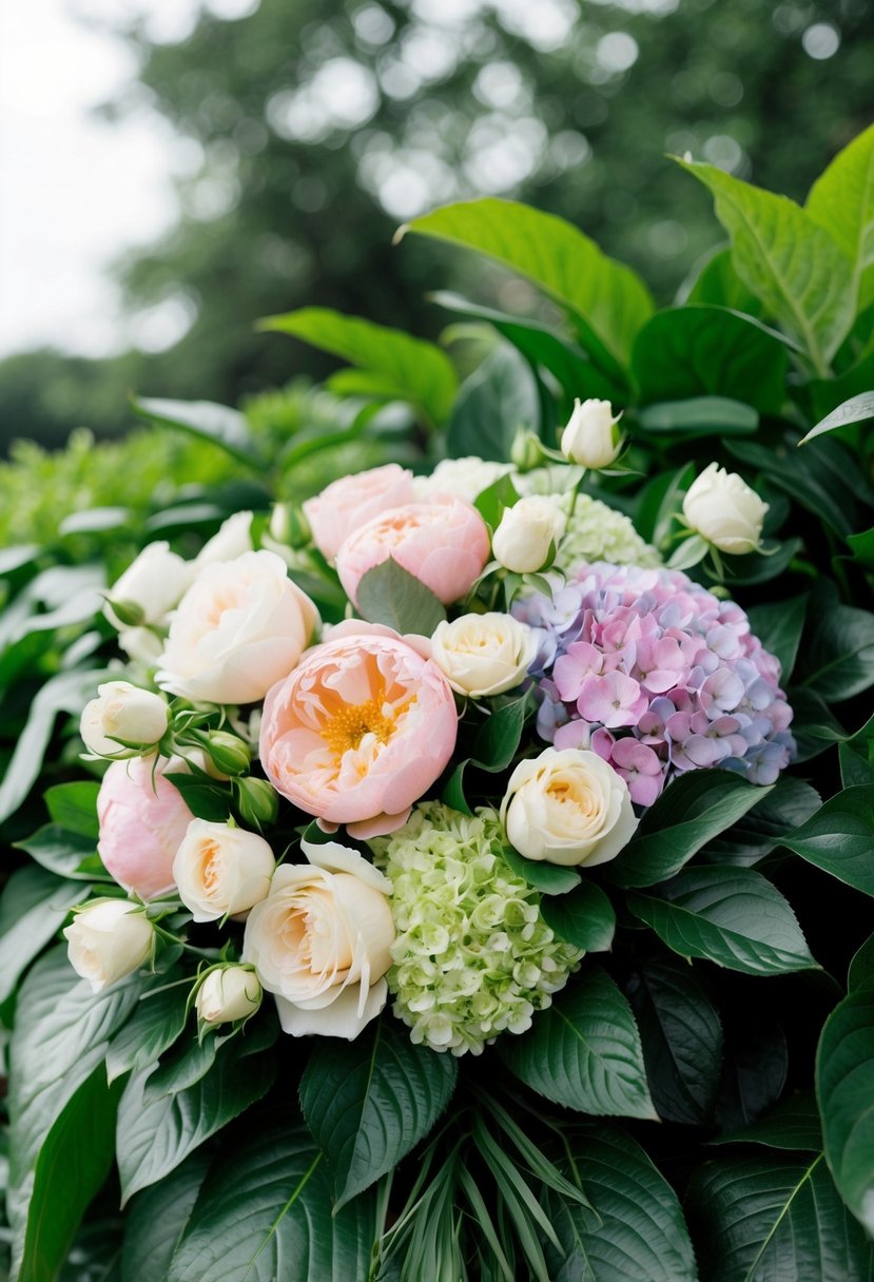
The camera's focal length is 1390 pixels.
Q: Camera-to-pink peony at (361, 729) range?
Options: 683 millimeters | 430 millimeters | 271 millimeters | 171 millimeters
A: 683 millimeters
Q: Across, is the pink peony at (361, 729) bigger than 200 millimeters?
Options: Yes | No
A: No
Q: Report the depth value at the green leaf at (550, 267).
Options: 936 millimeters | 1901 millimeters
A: 936 millimeters
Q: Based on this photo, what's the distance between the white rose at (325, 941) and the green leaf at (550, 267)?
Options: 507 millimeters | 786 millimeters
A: 507 millimeters
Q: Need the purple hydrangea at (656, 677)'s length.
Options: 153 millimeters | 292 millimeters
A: 153 millimeters
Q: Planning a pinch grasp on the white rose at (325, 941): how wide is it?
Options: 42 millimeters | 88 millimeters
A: 88 millimeters
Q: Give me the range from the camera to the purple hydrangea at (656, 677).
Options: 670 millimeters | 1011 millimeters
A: 670 millimeters
